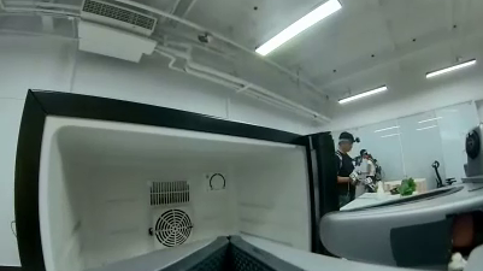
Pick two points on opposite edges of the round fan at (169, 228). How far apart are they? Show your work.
Physical size ≈ 7.7 cm
Opposite edges: (155, 228), (192, 228)
Size in pixels = 192 − 155 = 37 px
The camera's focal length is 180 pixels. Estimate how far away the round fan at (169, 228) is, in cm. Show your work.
Distance = focal length × physical size / size in pixels = 180 × 7.7 / 37 = 37.5 cm
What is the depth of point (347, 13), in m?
2.229
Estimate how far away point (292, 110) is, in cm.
449.4
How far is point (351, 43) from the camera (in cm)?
292.0
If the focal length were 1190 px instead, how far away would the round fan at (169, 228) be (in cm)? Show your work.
Distance = focal length × physical size / size in pixels = 1190 × 7.7 / 37 = 247.6 cm
